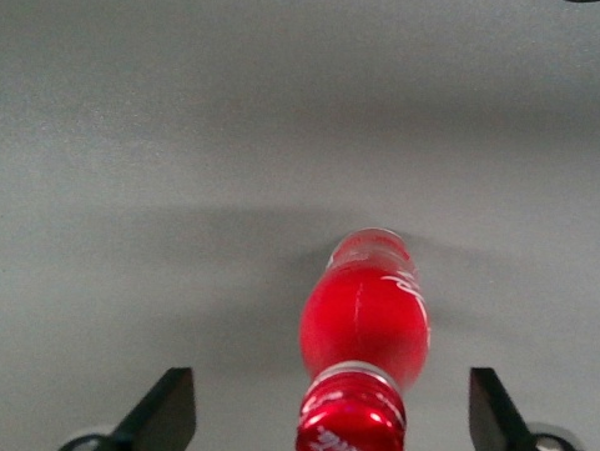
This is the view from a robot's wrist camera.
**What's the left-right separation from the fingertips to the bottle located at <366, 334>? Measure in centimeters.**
right 1.3 cm

